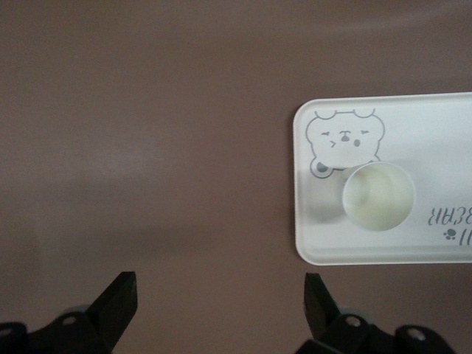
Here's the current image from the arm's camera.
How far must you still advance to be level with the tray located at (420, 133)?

roughly 21.9 cm

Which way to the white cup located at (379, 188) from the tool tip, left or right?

right

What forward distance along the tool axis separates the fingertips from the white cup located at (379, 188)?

roughly 22.2 cm

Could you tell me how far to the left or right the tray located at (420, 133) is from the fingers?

right 25.0 cm

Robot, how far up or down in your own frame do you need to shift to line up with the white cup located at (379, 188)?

up 3.2 cm

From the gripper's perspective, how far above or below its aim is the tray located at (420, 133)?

up 10.5 cm

